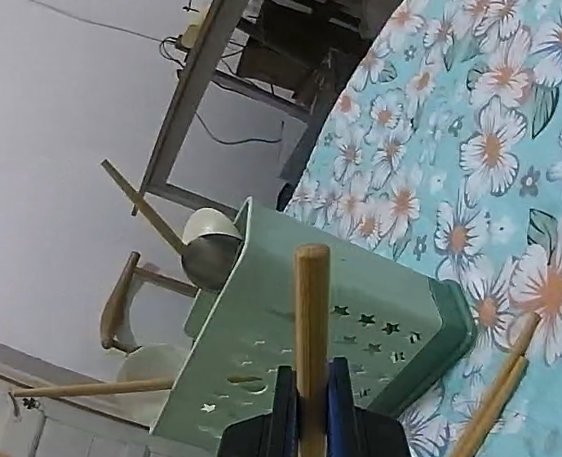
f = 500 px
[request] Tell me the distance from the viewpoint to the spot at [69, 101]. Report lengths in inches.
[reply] 79.1 in.
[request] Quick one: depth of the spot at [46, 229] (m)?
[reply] 1.663 m.
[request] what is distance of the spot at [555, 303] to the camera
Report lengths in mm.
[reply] 213 mm.
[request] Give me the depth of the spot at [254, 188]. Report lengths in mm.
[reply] 2153 mm.
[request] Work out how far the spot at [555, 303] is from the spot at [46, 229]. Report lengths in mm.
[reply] 1744 mm.
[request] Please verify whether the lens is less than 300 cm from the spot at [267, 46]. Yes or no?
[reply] Yes.
